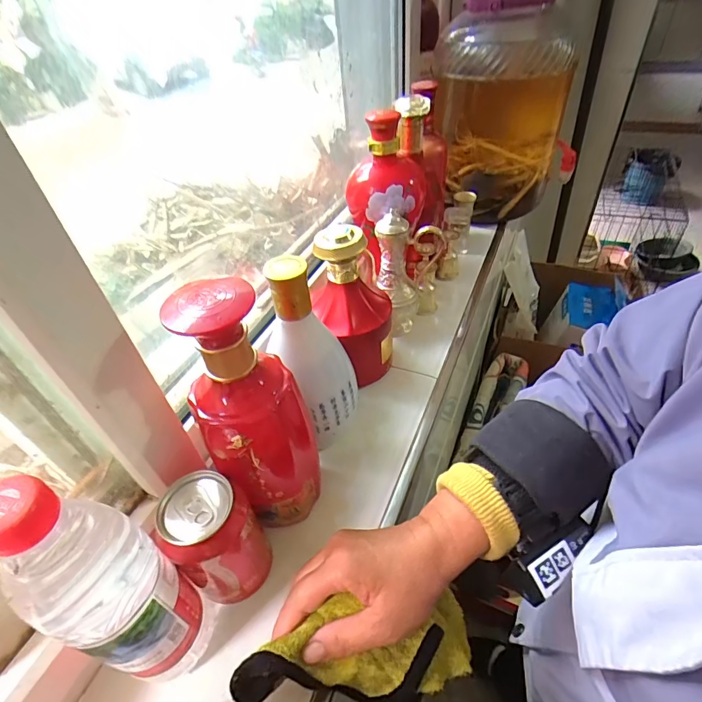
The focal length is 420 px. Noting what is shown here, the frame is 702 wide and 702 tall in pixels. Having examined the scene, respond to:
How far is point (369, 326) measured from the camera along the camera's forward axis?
45.5 centimetres

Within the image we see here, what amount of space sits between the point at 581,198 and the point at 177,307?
1352mm

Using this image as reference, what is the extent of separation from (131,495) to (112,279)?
82.3cm

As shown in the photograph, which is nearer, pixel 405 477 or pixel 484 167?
pixel 405 477

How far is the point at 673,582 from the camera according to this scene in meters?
0.201

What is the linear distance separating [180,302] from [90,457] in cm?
16.9

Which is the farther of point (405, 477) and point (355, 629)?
point (405, 477)

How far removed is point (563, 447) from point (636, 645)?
127 mm

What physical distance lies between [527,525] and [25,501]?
30.9 cm

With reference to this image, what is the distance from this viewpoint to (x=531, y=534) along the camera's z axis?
1.024 ft

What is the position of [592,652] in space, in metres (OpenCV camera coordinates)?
(0.130, 0.162, 0.227)

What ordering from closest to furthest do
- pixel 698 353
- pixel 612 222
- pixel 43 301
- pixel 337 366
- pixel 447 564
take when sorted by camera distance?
pixel 43 301, pixel 698 353, pixel 447 564, pixel 337 366, pixel 612 222

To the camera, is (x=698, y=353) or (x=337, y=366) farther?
(x=337, y=366)

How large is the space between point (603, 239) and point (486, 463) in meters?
2.226

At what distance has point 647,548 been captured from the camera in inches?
8.58

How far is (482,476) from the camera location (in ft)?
1.036

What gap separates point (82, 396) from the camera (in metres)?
0.253

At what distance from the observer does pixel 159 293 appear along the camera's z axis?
0.853 meters

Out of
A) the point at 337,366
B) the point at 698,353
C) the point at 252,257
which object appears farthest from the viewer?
the point at 252,257

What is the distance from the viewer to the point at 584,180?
1.201m

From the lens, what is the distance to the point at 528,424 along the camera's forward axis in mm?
323

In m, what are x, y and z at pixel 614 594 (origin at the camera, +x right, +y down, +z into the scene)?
(0.139, 0.128, 0.222)

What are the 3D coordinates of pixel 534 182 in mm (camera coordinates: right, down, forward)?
(323, -297, 746)
